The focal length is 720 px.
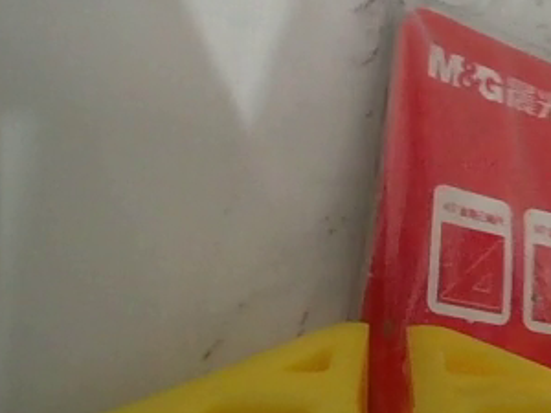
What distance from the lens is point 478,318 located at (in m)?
0.109

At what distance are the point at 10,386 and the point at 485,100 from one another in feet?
0.255

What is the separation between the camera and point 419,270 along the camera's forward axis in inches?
4.09

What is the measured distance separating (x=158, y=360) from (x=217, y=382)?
0.011 meters

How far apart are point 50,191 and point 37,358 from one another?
17mm

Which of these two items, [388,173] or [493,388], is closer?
[493,388]

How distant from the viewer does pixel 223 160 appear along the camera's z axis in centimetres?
9.1

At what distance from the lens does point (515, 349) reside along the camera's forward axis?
0.371 feet

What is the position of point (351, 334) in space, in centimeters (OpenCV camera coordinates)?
(0.9, 1.5, 8.8)

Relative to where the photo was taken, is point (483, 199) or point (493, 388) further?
point (483, 199)

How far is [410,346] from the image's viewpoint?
8.5 centimetres

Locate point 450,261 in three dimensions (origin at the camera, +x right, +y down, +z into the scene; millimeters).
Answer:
(26, 8, 107)

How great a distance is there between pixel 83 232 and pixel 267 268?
24 mm

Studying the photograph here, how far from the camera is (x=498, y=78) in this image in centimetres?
11.5

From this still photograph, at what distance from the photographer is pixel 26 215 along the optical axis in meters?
0.078

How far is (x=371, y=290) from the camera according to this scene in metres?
0.103

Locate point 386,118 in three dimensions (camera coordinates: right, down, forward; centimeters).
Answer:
(1.7, -1.3, 10.5)

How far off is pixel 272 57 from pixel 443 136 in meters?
0.030

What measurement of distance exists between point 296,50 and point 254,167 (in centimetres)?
1.7

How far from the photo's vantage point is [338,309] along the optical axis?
0.101 m

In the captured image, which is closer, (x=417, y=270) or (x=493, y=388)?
(x=493, y=388)
